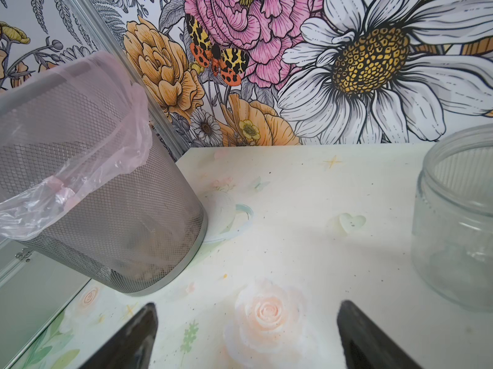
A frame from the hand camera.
Operator: whats the distance to the jar at (479, 244) from the gripper fingers
In inches, please. Roughly is fine. Digits only.
Robot: 6
